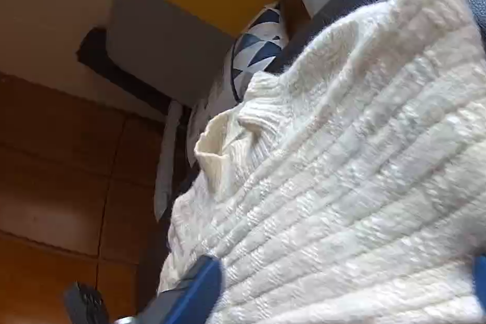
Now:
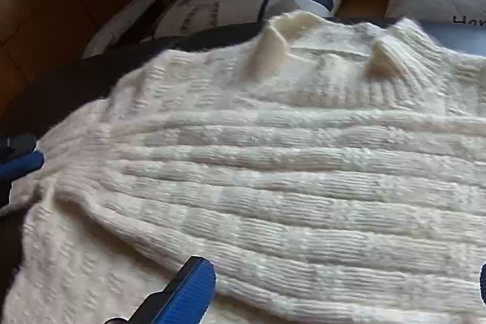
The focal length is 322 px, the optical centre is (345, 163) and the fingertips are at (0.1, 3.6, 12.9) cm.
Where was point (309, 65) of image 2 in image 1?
[228, 160]
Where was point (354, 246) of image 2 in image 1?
[265, 278]
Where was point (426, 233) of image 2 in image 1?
[291, 249]
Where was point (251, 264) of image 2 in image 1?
[237, 314]
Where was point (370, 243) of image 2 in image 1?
[270, 272]
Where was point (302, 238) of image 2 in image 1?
[247, 286]
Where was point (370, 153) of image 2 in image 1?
[256, 209]
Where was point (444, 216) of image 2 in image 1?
[296, 229]
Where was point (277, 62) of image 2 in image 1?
[217, 169]
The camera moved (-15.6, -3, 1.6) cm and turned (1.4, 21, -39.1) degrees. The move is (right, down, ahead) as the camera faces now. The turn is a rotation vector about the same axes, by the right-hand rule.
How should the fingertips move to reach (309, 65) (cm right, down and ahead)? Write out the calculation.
In image 1: (228, 160)
Lens distortion: small
Without the rotation = (228, 160) rotated by (-1.4, -21, 39.1) degrees = (112, 34)
Shift in x = 112 - 309 = -197 px
Pixels from centre = 112 - 345 = -233 px
Depth = (focal length * move right - pixels from centre * move ahead) / shift = (322 * (-15.6) - (-233) * 1.6) / (-197) = (-5023.2 - (-372.8)) / (-197) = -4650.4 / (-197) = 23.6 cm
Right of the camera: about -2.7 cm
Down from the camera: about -7.5 cm
Offset = (right, down, depth) - fingertips = (-2.7, -7.5, 23.6) - (0.1, 3.6, 12.9) = (-2.8, -11.1, 10.7) cm
Between the fingers? no
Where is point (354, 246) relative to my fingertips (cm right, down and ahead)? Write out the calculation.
In image 1: (265, 278)
Lens distortion: small
Without the rotation = (265, 278) rotated by (-1.4, -21, 39.1) degrees = (51, 174)
Shift in x = 51 - 354 = -303 px
Pixels from centre = 51 - 345 = -294 px
Depth = (focal length * move right - pixels from centre * move ahead) / shift = (322 * (-15.6) - (-294) * 1.6) / (-303) = (-5023.2 - (-470.4)) / (-303) = -4552.8 / (-303) = 15.0 cm
Right of the camera = (x - centre x) * depth / focal length = (354 - 345) * 15.0 / 322 = 0.4 cm
Down from the camera = (y - centre y) * depth / focal length = (246 - 163) * 15.0 / 322 = 3.9 cm
Offset = (right, down, depth) - fingertips = (0.4, 3.9, 15.0) - (0.1, 3.6, 12.9) = (0.3, 0.3, 2.1) cm
Between the fingers? no
